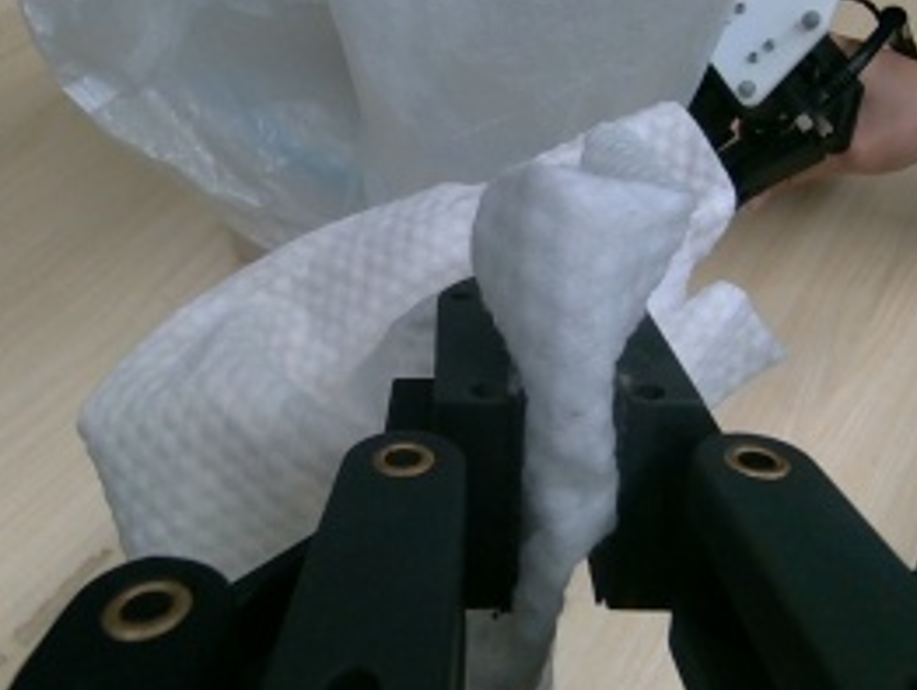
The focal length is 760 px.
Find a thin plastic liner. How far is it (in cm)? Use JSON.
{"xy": [334, 12], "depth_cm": 18.5}
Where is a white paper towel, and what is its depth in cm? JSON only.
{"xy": [225, 418], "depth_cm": 12.1}
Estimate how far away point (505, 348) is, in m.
0.089
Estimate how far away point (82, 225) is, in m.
0.391
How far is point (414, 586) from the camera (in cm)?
5.6
